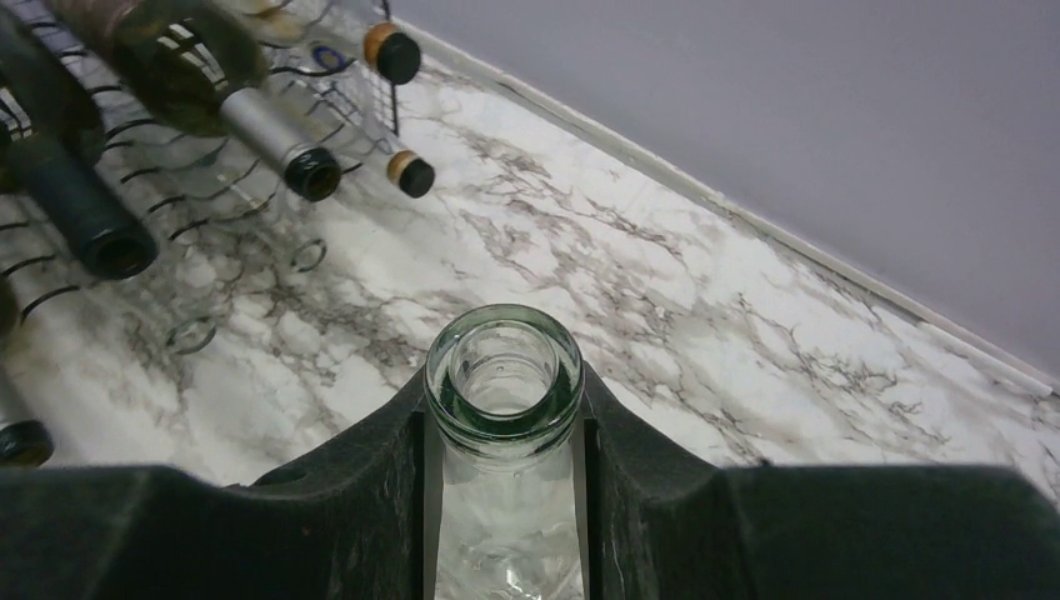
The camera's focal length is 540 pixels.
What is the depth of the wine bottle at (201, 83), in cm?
30.5
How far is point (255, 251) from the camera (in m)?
0.41
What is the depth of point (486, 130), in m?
0.55
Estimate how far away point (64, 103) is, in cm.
26.1
